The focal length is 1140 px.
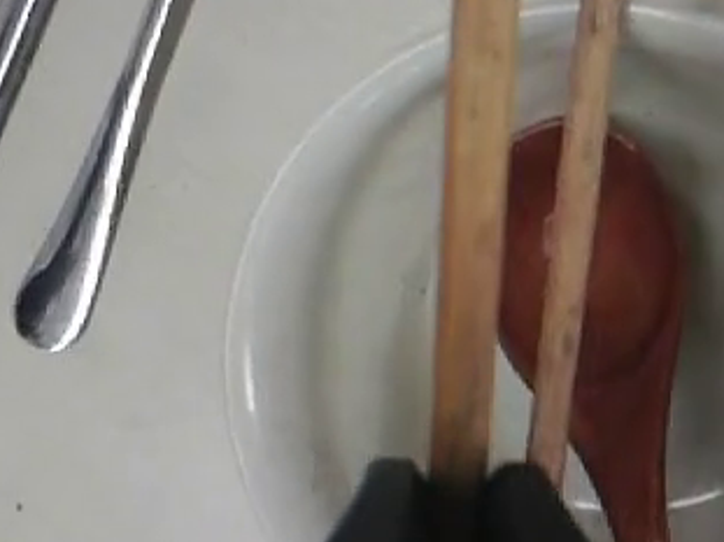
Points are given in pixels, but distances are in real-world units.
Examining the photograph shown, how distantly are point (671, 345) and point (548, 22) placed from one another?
63mm

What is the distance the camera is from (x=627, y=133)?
21.1 centimetres

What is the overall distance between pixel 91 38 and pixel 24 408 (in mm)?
97

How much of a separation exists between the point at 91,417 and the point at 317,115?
0.10 meters

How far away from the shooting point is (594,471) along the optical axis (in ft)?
0.65

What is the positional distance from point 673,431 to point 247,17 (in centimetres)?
12.6

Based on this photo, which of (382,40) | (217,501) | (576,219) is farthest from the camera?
(217,501)

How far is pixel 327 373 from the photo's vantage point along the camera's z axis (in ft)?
0.72

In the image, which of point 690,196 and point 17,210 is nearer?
point 690,196

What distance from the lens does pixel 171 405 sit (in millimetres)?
281

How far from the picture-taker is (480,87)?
108 millimetres

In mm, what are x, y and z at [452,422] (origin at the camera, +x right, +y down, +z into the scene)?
(9, 15, 115)

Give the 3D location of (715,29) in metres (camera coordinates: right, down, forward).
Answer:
(0.051, -0.035, 0.164)

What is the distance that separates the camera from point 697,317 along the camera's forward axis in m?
0.22

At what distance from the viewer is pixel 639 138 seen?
0.21 metres

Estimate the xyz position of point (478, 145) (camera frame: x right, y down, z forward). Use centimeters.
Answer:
(1.1, -1.2, 10.9)

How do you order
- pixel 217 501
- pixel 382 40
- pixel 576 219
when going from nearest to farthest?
pixel 576 219
pixel 382 40
pixel 217 501

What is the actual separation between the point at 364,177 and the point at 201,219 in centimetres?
7.1

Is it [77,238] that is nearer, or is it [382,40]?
[382,40]

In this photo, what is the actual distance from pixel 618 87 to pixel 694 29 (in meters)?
0.04

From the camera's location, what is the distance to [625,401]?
0.654 ft

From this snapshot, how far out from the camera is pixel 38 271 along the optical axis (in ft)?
0.95
